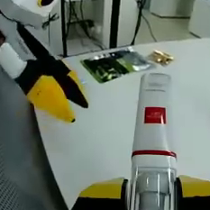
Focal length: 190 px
Roughly how far is the white tube located at (153, 124) from the spot at (92, 129) in the actual scene? Reply in plain English. Answer: It's about 191 millimetres.
Can you measure the spot at (91, 138) to the spot at (101, 98)? Reply in plain English. Answer: Roughly 94 millimetres.
camera to the spot at (67, 108) distance pls
Reply in plain English. Answer: 177 millimetres, roughly.
